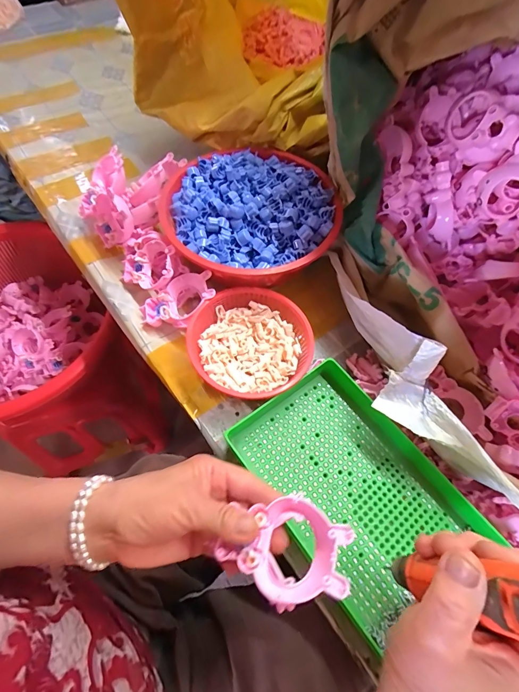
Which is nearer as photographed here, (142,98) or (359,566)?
(359,566)

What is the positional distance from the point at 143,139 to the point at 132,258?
13.59 inches

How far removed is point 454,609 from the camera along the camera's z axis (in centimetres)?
16.4

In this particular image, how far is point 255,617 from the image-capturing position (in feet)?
1.159

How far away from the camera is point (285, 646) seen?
1.068 ft

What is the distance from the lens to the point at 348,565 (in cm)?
30.8

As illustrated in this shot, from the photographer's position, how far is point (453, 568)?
0.558ft

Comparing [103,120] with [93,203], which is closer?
[93,203]

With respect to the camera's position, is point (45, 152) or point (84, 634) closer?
point (84, 634)

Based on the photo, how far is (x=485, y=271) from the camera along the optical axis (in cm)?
41.3

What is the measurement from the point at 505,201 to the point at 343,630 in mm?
485

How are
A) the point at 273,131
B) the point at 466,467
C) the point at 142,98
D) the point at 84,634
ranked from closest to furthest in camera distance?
the point at 84,634, the point at 466,467, the point at 273,131, the point at 142,98

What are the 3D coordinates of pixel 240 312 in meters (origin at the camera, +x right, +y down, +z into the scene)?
(-0.024, -0.041, 0.417)

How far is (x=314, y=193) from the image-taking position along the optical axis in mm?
438

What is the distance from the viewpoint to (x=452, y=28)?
1.007 feet

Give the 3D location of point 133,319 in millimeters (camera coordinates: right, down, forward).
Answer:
(-159, -34, 432)

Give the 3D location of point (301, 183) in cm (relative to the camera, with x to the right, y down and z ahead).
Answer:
(5.5, -21.0, 44.2)

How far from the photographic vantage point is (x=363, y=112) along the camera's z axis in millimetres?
339

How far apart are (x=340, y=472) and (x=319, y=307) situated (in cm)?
21.4

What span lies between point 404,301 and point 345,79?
0.814 ft

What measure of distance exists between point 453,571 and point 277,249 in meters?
0.351

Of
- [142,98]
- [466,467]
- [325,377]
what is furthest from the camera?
[142,98]

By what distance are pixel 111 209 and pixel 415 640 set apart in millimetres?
523
